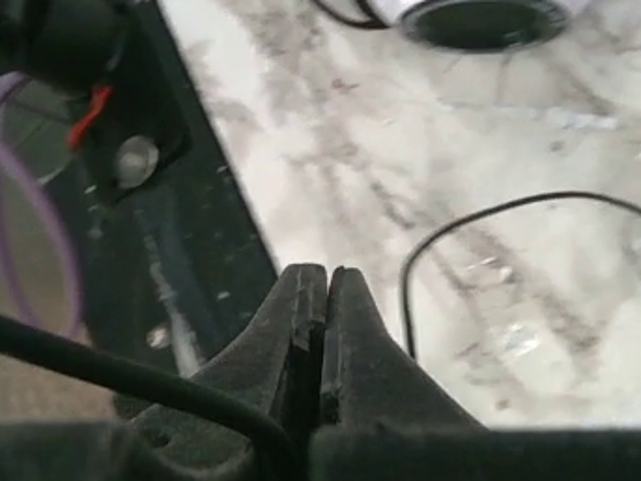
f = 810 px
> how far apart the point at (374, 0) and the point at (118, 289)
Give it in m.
0.233m
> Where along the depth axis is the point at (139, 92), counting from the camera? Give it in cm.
47.6cm
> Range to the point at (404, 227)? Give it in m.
0.375m
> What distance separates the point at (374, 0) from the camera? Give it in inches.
12.5in
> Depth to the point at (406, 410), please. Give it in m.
0.083m
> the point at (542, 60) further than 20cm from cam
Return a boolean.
true
